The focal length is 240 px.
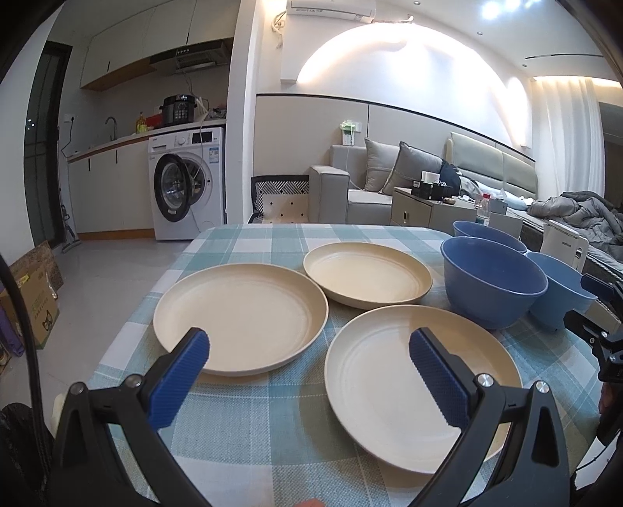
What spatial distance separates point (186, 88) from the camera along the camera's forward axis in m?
1.639

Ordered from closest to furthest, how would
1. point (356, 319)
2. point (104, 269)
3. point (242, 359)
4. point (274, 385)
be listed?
1. point (274, 385)
2. point (242, 359)
3. point (356, 319)
4. point (104, 269)

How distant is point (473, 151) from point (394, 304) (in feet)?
8.838

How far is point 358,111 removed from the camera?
189.7 cm

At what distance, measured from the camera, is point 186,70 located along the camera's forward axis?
60.87 inches

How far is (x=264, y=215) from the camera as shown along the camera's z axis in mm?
2171

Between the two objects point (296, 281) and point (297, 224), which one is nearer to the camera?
point (296, 281)

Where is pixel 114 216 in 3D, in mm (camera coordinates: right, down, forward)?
(-1791, -390, 1621)

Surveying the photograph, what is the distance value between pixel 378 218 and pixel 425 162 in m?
0.645

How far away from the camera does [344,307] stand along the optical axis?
0.986 ft

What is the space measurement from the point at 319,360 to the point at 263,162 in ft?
6.973

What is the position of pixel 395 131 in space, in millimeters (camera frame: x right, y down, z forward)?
(835, -1240, 1988)

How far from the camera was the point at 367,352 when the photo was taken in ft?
0.708

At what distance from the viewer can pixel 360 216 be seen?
1513mm

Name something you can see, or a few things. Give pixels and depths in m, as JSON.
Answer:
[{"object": "checked tablecloth", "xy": [249, 424], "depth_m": 0.148}]

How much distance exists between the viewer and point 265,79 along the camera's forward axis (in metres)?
1.731

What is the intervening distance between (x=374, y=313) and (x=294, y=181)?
204.8cm

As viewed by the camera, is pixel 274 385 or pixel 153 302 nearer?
pixel 274 385
